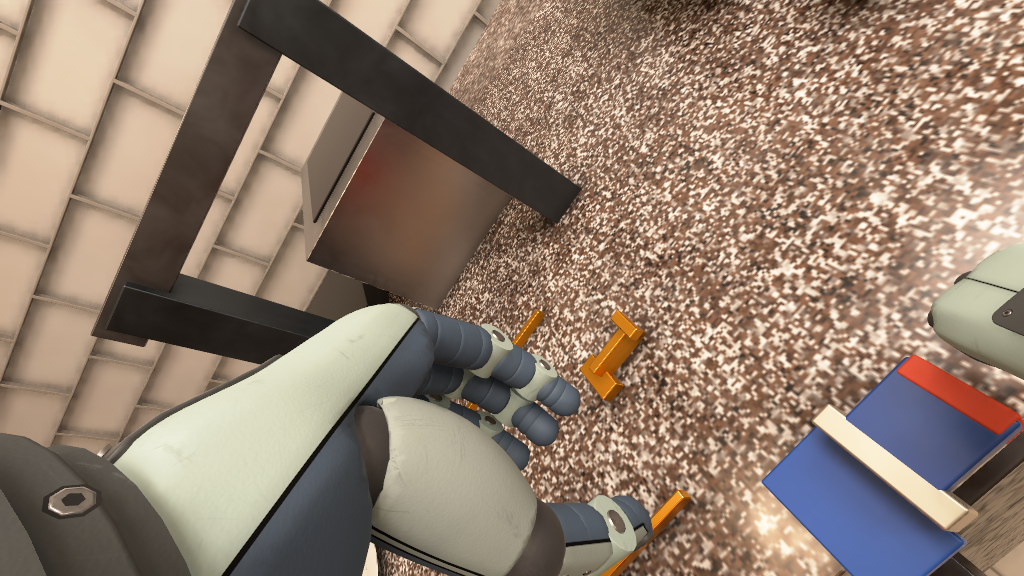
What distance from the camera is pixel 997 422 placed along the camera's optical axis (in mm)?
235

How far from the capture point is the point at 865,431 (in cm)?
27.4

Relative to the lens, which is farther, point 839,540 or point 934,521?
point 839,540

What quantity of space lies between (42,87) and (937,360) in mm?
1529

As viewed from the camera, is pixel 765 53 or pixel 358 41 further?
pixel 765 53

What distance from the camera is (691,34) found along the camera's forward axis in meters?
0.574

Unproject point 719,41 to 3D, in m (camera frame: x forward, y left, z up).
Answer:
(0.534, -0.245, 0.291)

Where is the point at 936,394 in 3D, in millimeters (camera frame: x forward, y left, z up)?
(256, -240, -60)

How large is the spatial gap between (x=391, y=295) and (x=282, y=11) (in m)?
0.659

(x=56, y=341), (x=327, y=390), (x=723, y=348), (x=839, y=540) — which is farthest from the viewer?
(x=56, y=341)

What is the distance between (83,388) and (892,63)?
1.892m

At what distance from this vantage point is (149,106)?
3.459ft

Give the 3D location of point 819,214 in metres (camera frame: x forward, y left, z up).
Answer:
(0.382, -0.260, 0.062)

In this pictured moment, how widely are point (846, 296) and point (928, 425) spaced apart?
0.387 ft

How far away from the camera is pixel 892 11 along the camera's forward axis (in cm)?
39.4

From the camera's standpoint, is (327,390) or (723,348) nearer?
(327,390)

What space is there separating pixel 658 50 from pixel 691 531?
0.577 metres

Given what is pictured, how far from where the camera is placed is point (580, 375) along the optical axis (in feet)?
1.699

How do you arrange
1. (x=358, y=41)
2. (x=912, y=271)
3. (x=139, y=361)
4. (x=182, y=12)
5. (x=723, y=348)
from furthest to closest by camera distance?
(x=139, y=361) → (x=182, y=12) → (x=358, y=41) → (x=723, y=348) → (x=912, y=271)

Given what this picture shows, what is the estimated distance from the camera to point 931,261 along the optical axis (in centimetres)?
31.5

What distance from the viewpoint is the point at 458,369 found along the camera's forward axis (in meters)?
0.155

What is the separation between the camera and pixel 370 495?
7.3 cm

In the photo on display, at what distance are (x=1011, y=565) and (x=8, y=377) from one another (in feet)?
7.543
